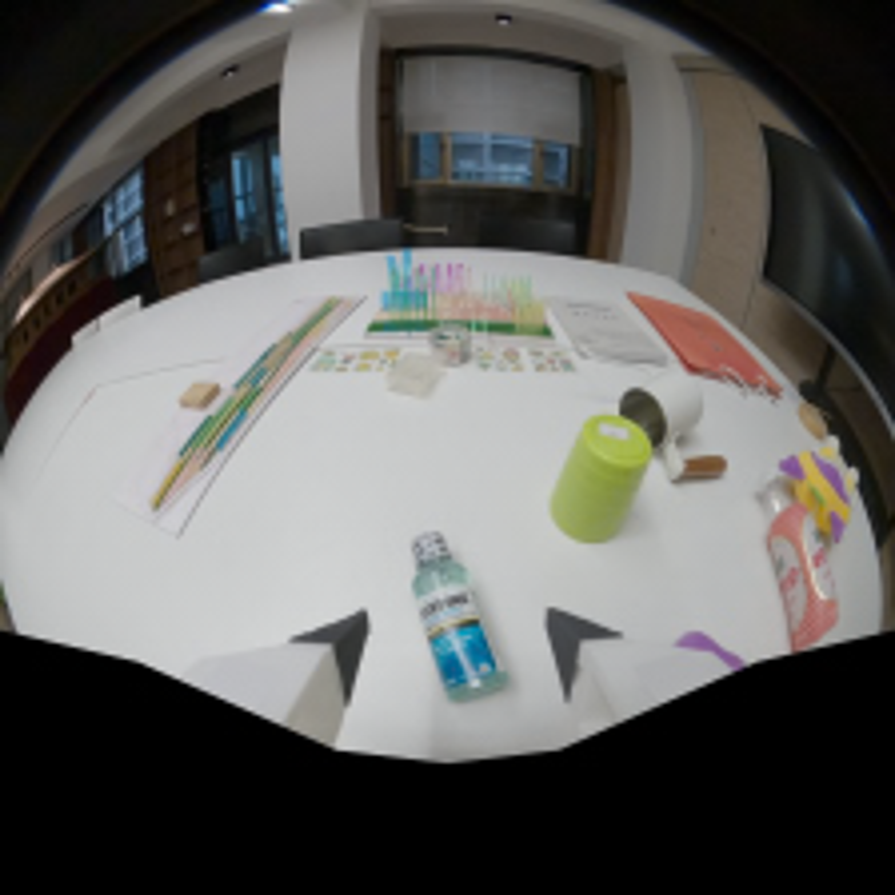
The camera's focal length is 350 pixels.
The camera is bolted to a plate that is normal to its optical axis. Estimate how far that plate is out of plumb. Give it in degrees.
44 degrees
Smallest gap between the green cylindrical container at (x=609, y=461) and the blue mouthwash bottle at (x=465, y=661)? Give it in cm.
9.5 cm
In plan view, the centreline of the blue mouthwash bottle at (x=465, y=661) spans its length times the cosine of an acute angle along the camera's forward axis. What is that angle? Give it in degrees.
18 degrees
